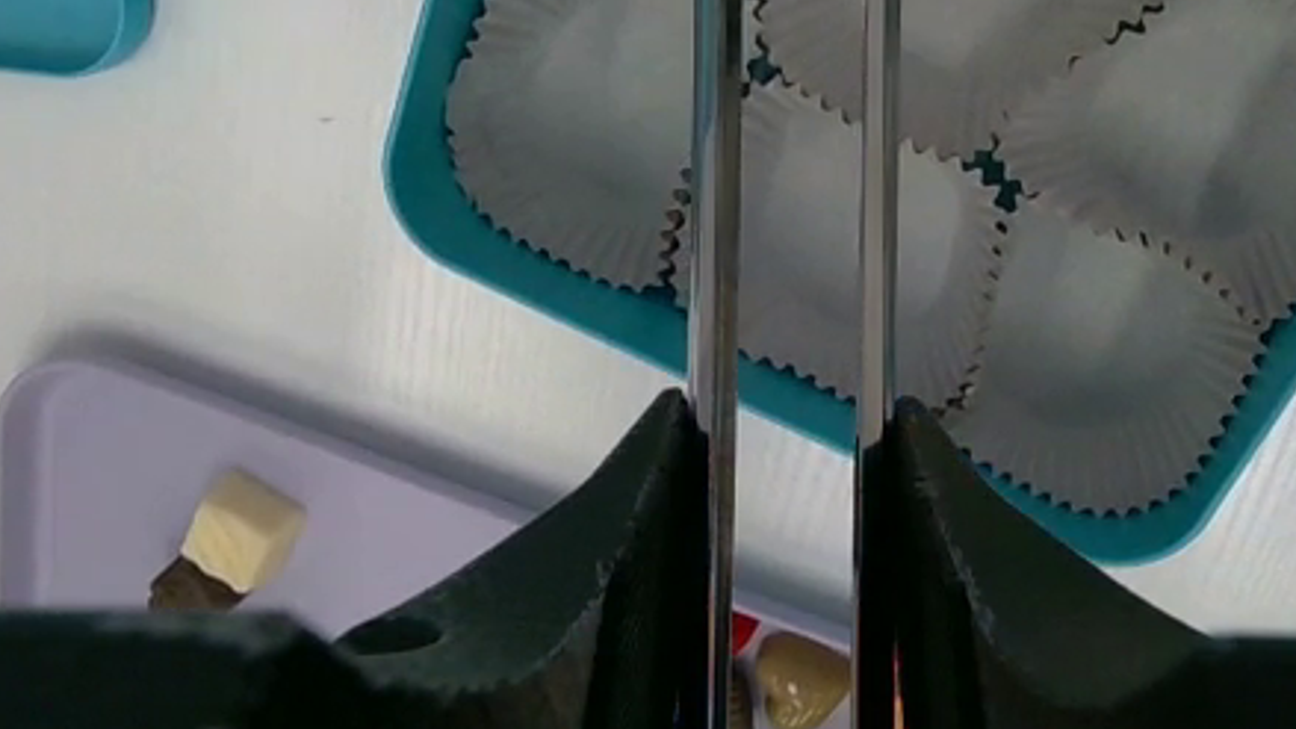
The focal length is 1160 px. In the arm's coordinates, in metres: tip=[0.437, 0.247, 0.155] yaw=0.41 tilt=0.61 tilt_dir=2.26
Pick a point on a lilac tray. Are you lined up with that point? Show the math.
Lilac tray: pixel (110, 447)
Where the gripper would land if lowered straight down: (907, 193)
Gap right in the image ~ -0.234 m
Gap up in the image ~ -0.089 m
Image right, in the arm's axes = (cos(yaw), sin(yaw)) = (cos(0.41), sin(0.41)) = (0.917, 0.399)
Image up, in the arm's axes = (-sin(yaw), cos(yaw)) = (-0.399, 0.917)
Move = gap right * image right + gap up * image up = -0.234 * (0.917, 0.399) + (-0.089) * (-0.399, 0.917) = (-0.179, -0.175) m
New position = tip + move = (0.437, 0.247) + (-0.179, -0.175) = (0.258, 0.072) m
Distance to move = sqrt((-0.179)**2 + (-0.175)**2) = 0.250 m
Lined up (within 0.02 m)? 0.250 >= 0.02, so no
